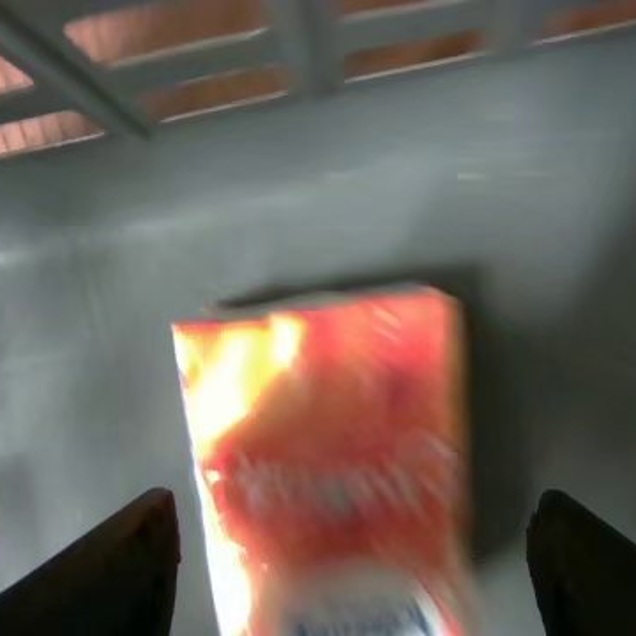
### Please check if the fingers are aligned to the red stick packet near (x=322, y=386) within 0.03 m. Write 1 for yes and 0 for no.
1

